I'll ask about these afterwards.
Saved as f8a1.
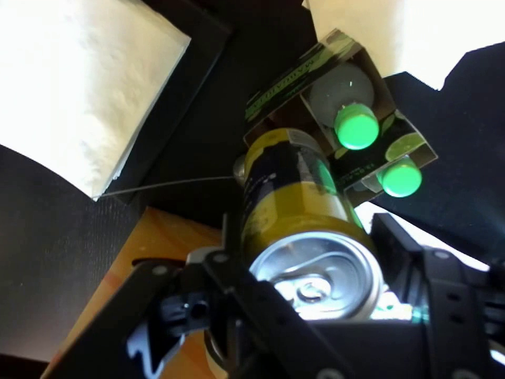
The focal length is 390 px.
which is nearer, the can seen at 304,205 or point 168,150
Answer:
the can seen at 304,205
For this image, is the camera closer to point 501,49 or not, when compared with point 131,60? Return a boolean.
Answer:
false
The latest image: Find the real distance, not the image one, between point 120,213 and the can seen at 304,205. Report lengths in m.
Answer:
0.374 m
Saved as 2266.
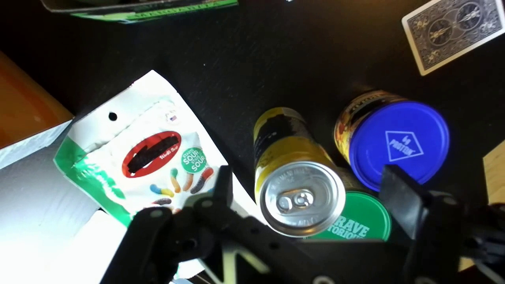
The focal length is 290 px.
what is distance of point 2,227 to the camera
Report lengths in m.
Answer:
0.351 m
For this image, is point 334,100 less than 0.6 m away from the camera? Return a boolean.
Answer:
true
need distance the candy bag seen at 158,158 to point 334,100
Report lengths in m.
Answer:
0.198 m
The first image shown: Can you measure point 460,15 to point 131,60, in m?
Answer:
0.297 m
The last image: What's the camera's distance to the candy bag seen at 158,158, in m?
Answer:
0.315 m
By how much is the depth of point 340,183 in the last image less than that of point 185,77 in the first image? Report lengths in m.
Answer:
0.179 m
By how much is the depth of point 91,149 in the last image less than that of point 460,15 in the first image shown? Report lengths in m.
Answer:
0.057 m
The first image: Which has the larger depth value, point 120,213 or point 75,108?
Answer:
point 120,213
